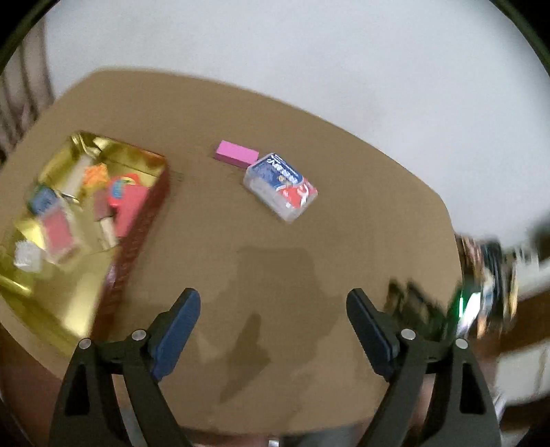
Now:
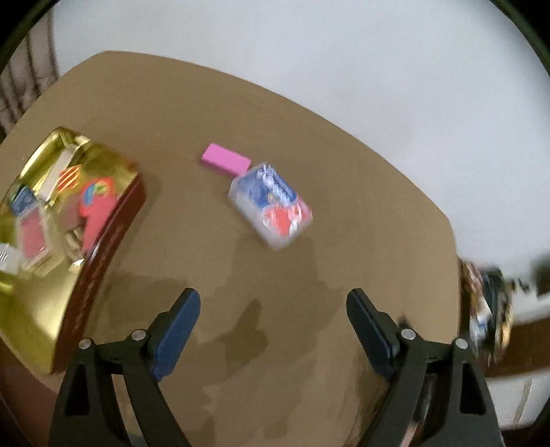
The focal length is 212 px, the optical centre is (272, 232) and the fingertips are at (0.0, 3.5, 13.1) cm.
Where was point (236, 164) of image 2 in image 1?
[246, 156]
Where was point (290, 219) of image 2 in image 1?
[300, 195]
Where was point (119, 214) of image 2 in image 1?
[150, 203]
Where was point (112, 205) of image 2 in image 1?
[143, 195]
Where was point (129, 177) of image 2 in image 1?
[155, 170]
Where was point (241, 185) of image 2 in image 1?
[254, 171]
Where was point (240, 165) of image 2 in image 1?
[250, 157]
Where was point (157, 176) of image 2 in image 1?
[175, 172]
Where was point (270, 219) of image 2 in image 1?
[283, 196]
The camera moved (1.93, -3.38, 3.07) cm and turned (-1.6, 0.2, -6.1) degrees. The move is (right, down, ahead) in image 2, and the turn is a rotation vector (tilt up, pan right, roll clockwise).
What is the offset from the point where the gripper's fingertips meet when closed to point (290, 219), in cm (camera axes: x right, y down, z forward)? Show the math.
Match in image 1: (300, 195)
Lens distortion: small
Corrected for the turn = (300, 195) rotated by (1.6, -0.2, 6.1) degrees = (303, 192)
Parallax in y = 192 − 219 = -27 px
Pixels from centre = 192 − 232 = -40 px
Depth = (focal length × move down − pixels from centre × move ahead) / parallax = (212 × (-3.38) − (-40) × 3.07) / (-27) = (-716.56 − (-122.8)) / (-27) = -593.76 / (-27) = 22.0 cm
Right of the camera = (x − centre x) × depth / focal length = (290 − 272) × 22.0 / 212 = 1.9 cm
Down from the camera = (y − centre y) × depth / focal length = (219 − 232) × 22.0 / 212 = -1.3 cm
From the fingertips = (right, down, depth) − fingertips = (1.9, -1.3, 22.0) − (0.0, 3.5, 13.1) = (1.9, -4.8, 8.9) cm
Between the fingers? no
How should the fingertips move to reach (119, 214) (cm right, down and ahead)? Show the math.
Match in image 1: (150, 203)
Lens distortion: too large to triangulate
Estimated depth ≈ 16.3 cm
Right of the camera ≈ -14.6 cm
Down from the camera ≈ -1.7 cm
From the fingertips = (right, down, depth) − fingertips = (-14.6, -1.7, 16.3) − (0.0, 3.5, 13.1) = (-14.6, -5.2, 3.2) cm
Between the fingers? no
